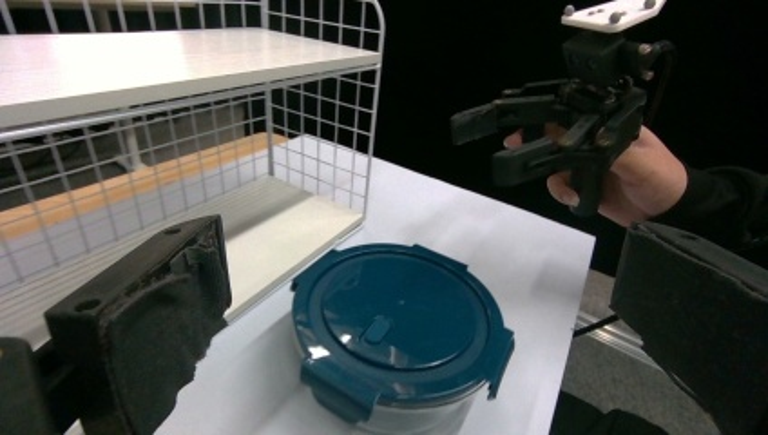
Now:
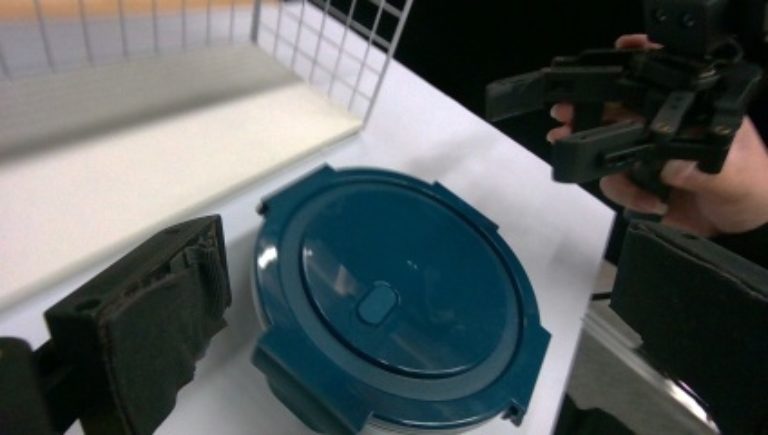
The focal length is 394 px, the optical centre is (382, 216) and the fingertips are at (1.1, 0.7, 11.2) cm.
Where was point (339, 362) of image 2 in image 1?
[355, 368]
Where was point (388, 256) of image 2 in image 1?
[382, 299]
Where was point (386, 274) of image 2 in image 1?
[382, 310]
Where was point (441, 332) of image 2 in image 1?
[426, 340]
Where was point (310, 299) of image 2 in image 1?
[332, 335]
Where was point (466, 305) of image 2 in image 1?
[444, 320]
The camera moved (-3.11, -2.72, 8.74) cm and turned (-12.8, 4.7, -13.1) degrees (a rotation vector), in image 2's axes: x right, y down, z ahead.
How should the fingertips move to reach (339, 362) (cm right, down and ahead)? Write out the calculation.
In image 1: (355, 368)
Lens distortion: small
With the camera's turn undone = (355, 368) rotated by (12.8, -4.7, 13.1) degrees = (302, 262)
Shift in y = 262 - 362 = -100 px
Pixels from centre = 262 - 216 = 46 px
Depth = (focal length * move down - pixels from centre * move ahead) / shift = (394 * (-2.72) - 46 * 8.74) / (-100) = (-1071.68 - 402.04) / (-100) = -1473.72 / (-100) = 14.7 cm
Right of the camera = (x - centre x) * depth / focal length = (339 - 382) * 14.7 / 394 = -1.6 cm
Down from the camera = (y - centre y) * depth / focal length = (362 - 216) * 14.7 / 394 = 5.4 cm
From the fingertips = (right, down, depth) - fingertips = (-1.6, 5.4, 14.7) - (1.1, 0.7, 11.2) = (-2.7, 4.7, 3.5) cm
If I closed now, would that point be between the fingertips? no
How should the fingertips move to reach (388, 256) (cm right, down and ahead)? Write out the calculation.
In image 1: (382, 299)
Lens distortion: small
With the camera's turn undone = (382, 299) rotated by (12.8, -4.7, 13.1) degrees = (342, 205)
Shift in y = 205 - 256 = -51 px
Pixels from centre = 205 - 216 = -11 px
Depth = (focal length * move down - pixels from centre * move ahead) / shift = (394 * (-2.72) - (-11) * 8.74) / (-51) = (-1071.68 - (-96.14)) / (-51) = -975.54 / (-51) = 19.1 cm
Right of the camera = (x - centre x) * depth / focal length = (388 - 382) * 19.1 / 394 = 0.3 cm
Down from the camera = (y - centre y) * depth / focal length = (256 - 216) * 19.1 / 394 = 1.9 cm
From the fingertips = (right, down, depth) - fingertips = (0.3, 1.9, 19.1) - (1.1, 0.7, 11.2) = (-0.8, 1.2, 7.9) cm
If I closed now, would that point be between the fingertips? no
